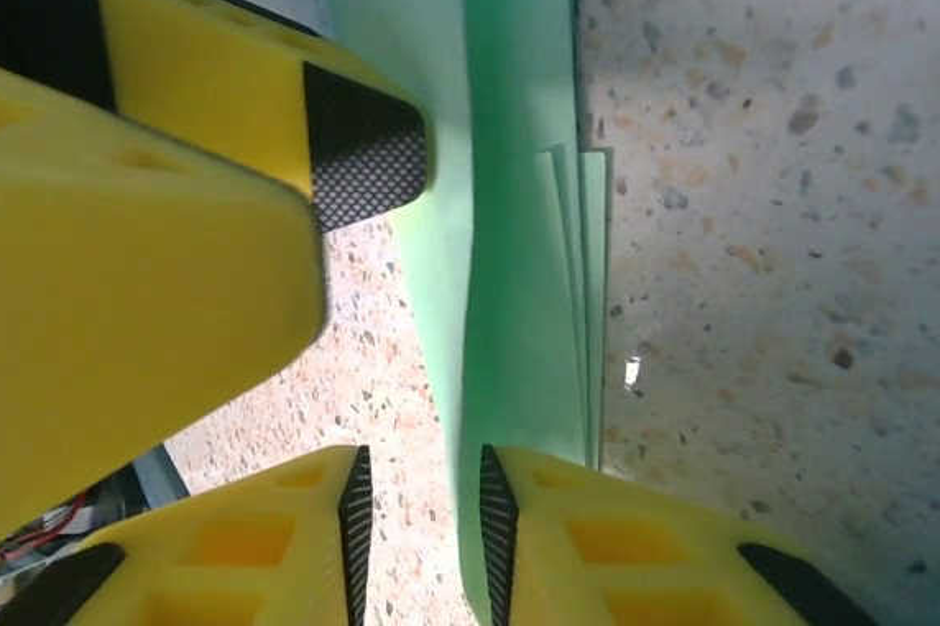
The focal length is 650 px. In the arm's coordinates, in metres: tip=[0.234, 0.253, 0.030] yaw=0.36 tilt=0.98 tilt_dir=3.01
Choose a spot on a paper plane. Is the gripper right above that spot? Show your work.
Paper plane: pixel (513, 84)
Where the gripper would land: (545, 437)
Gap right in the picture ≈ -0.006 m
Gap up in the picture ≈ 0.059 m
Picture right, in the arm's axes = (cos(yaw), sin(yaw)) = (cos(0.36), sin(0.36)) = (0.936, 0.352)
Picture up, in the arm's axes = (-sin(yaw), cos(yaw)) = (-0.352, 0.936)
Move = gap right × picture right + gap up × picture up = -0.006 × (0.936, 0.352) + 0.059 × (-0.352, 0.936) = (-0.026, 0.053) m
Goal = tip + move = (0.234, 0.253) + (-0.026, 0.053) = (0.208, 0.306) m
Length of the move = √((-0.026)² + 0.053²) = 0.059 m
Lined up (within 0.02 m)? 0.059 ≥ 0.02, so no
